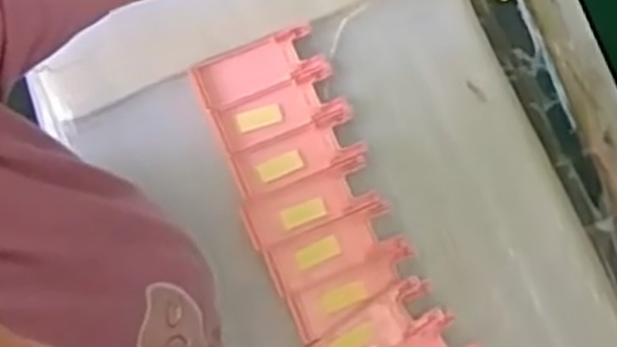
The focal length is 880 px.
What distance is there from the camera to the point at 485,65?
0.705 m

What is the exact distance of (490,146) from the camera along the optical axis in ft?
2.250

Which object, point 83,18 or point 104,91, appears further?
point 104,91

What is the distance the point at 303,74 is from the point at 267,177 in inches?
3.43

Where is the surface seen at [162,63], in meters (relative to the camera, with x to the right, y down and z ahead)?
(-0.117, -0.088, 0.699)

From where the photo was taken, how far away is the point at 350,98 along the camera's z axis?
0.696m

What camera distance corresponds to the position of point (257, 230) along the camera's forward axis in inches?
26.46

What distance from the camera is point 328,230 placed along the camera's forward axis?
0.680 metres

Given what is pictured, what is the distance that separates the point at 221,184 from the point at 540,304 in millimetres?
259

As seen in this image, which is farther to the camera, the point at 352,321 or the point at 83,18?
the point at 352,321

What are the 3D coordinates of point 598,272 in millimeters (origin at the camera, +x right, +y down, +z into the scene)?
(223, 76, 677)

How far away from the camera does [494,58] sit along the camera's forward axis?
2.318 ft

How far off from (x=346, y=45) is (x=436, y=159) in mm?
117

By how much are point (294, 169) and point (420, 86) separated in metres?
0.121

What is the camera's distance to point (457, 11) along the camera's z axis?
2.352 feet

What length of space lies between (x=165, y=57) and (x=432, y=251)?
10.27 inches

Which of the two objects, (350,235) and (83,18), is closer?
(83,18)

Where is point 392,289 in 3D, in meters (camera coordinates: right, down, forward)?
(0.063, 0.088, 0.663)

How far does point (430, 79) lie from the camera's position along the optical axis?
2.294 ft

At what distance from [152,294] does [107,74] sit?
1.207ft

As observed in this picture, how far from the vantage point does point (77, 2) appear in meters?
0.278
